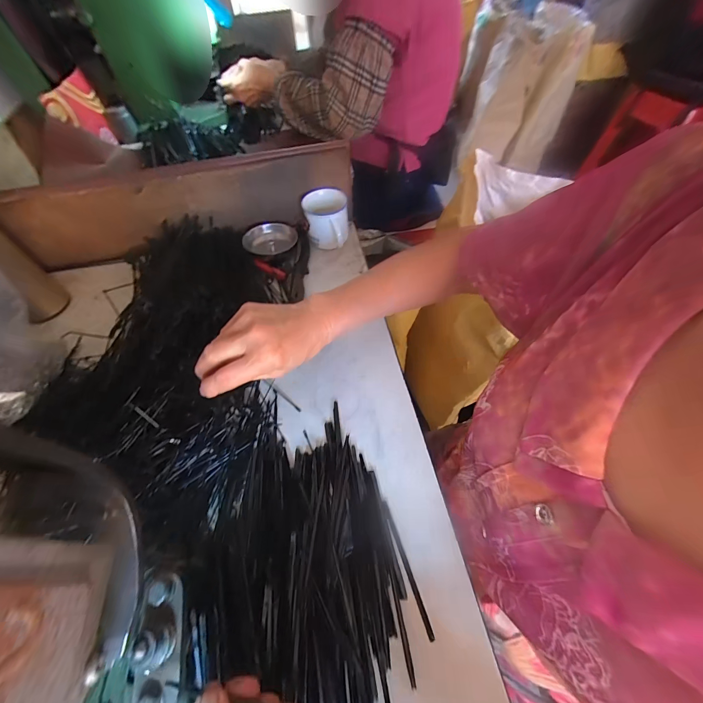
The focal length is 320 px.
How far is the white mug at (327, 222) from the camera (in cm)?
48.2
